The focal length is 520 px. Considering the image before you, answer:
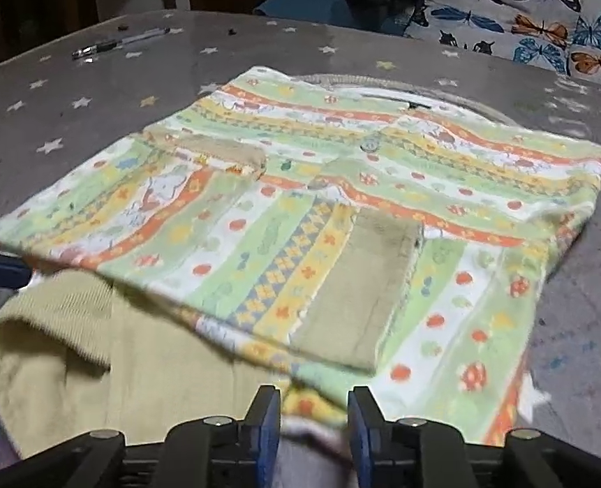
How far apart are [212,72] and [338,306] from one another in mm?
382

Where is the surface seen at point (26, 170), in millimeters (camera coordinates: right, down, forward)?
(-214, -60, 365)

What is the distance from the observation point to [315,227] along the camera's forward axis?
0.263 metres

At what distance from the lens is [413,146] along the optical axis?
0.376 m

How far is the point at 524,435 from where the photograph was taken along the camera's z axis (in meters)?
0.084

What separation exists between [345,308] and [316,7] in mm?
1482

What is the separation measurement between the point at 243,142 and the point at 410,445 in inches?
12.37

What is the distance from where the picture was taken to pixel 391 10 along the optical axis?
1.805m

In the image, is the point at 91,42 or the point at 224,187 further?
the point at 91,42

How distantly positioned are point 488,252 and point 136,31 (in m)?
0.663

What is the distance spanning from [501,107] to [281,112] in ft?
0.676

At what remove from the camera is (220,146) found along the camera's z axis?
370mm

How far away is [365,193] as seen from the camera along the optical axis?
32.6 cm

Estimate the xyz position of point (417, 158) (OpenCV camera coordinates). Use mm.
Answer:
(84, -63, 367)

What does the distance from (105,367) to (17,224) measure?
141 mm

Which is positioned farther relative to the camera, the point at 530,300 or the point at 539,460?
the point at 530,300

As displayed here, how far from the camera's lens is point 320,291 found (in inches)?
9.05

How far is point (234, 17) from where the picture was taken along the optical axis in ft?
2.427

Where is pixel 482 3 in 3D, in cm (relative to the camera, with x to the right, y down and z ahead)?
(66.4, -89.6, 169.3)

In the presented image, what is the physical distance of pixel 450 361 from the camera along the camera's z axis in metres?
0.199

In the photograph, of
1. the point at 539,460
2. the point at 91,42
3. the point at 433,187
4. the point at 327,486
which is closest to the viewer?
the point at 539,460

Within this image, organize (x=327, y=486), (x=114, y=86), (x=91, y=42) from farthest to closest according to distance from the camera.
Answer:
(x=91, y=42) → (x=114, y=86) → (x=327, y=486)

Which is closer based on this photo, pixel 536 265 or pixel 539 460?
pixel 539 460
